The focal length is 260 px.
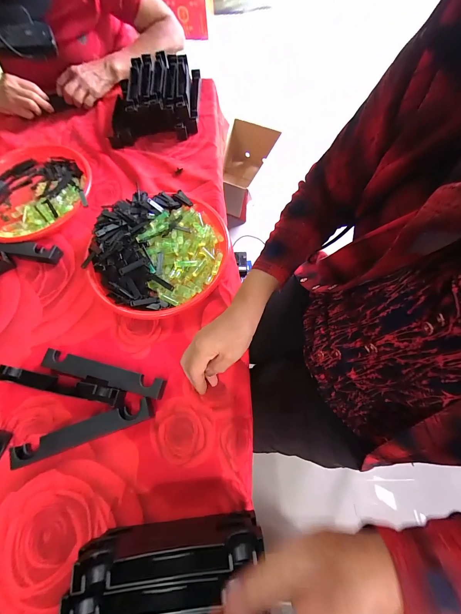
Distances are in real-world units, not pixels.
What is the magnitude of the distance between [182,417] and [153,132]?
618 millimetres

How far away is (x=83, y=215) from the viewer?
0.518m

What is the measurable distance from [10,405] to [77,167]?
0.482m

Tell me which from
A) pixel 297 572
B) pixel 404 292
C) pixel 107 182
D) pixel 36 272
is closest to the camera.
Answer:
pixel 297 572

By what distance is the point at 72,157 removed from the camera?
0.561 meters

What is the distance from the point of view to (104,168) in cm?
56.3

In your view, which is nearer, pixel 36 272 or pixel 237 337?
pixel 237 337

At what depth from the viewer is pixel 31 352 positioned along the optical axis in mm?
436

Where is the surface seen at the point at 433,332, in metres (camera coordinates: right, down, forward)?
(0.176, 0.022, 0.226)

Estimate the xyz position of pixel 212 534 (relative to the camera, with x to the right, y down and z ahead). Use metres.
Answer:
(-0.021, 0.256, 0.293)

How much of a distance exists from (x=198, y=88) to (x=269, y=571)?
2.864ft

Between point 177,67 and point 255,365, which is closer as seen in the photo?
point 255,365

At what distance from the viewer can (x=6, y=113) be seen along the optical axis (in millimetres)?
598

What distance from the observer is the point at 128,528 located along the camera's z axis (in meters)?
0.339

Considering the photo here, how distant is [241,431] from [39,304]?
0.417m

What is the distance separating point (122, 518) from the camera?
0.352m

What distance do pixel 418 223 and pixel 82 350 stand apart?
1.540ft

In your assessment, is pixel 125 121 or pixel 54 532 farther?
pixel 125 121

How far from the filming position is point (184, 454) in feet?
1.218

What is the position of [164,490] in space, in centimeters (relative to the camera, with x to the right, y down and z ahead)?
(-9.1, 25.3, 35.9)

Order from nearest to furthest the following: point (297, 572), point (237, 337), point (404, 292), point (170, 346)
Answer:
point (297, 572) < point (404, 292) < point (237, 337) < point (170, 346)

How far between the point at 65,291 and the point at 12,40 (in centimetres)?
42.7

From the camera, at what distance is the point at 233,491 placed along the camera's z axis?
362mm
